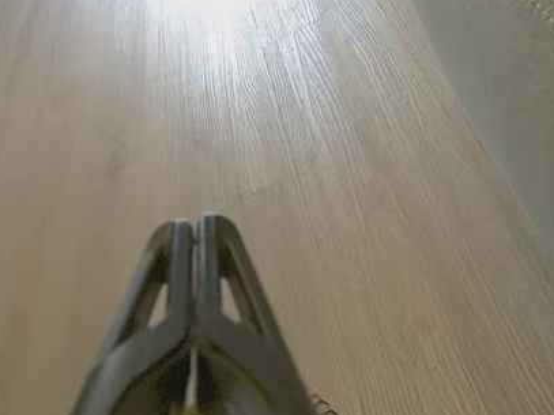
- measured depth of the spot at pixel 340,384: 61.6 cm
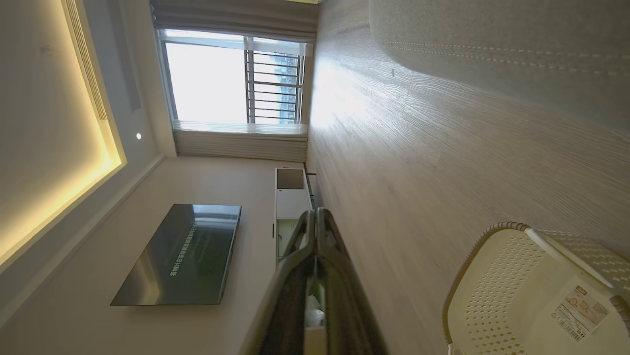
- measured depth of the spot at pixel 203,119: 347.1 cm
